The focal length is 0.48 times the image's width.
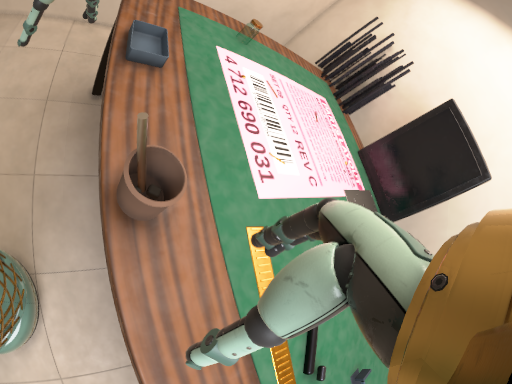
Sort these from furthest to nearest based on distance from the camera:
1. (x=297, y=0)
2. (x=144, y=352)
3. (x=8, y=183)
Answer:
(x=297, y=0) > (x=8, y=183) > (x=144, y=352)

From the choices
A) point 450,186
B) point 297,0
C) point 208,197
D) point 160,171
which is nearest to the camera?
point 160,171

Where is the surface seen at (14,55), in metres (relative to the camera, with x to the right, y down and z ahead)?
(-1.467, -0.829, 0.793)

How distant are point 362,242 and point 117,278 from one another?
0.405 metres

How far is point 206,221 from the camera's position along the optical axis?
20.28 inches

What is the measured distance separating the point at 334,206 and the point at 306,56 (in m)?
2.244

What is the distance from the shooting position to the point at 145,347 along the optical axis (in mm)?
326

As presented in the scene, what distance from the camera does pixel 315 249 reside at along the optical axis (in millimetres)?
80

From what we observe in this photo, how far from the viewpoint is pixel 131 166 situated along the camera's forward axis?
1.314ft

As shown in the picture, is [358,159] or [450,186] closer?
[450,186]

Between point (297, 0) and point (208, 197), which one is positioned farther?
point (297, 0)

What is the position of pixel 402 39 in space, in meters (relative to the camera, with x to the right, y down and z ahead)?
(1.056, -1.099, 1.306)

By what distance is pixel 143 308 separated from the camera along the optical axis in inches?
14.02

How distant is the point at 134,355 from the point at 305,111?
1.078 m

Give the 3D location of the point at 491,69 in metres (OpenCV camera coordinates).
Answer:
(1.464, -0.762, 0.877)

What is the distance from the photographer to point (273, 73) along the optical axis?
1.018 meters

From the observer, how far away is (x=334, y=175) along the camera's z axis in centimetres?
99.7

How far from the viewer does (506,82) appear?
0.815m

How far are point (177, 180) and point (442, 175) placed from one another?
1.202 metres

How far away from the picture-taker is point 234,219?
56.0cm

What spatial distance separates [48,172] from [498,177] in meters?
2.382

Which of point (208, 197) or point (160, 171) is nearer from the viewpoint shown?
point (160, 171)

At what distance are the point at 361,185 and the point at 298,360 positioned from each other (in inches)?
36.10
